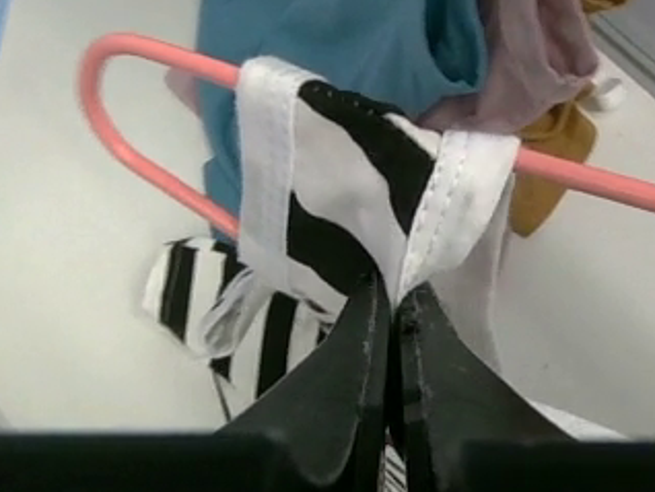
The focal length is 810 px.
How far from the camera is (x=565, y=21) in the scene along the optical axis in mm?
434

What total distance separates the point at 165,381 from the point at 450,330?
0.45 meters

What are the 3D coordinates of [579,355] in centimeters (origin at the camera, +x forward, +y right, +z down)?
(55.2, 17.7, 7.6)

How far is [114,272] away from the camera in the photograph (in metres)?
0.58

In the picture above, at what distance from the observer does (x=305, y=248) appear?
16.3 cm

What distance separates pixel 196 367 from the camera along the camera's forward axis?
55.1cm

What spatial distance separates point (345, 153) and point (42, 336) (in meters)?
0.47

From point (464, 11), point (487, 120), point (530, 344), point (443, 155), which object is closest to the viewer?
point (443, 155)

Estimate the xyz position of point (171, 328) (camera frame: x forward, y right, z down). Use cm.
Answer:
(55.8, -10.3, 5.5)

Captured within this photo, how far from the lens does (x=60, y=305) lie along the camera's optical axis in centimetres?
57.2

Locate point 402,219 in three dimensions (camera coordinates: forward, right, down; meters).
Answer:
(0.140, 0.013, -0.005)

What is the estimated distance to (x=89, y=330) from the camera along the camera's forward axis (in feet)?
1.85

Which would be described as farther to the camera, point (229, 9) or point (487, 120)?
point (229, 9)

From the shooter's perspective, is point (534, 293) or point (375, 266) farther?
point (534, 293)

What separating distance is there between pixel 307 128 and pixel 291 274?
35 mm

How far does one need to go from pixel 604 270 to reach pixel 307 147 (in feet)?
1.57

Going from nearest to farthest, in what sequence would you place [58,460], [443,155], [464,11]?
[58,460] < [443,155] < [464,11]

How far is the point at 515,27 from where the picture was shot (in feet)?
1.42

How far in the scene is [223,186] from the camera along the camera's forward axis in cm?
60.1

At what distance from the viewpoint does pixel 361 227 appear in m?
0.15

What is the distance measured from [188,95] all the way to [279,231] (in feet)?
1.65

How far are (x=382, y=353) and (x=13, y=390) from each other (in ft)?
1.61

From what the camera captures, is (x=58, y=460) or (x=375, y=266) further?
(x=375, y=266)
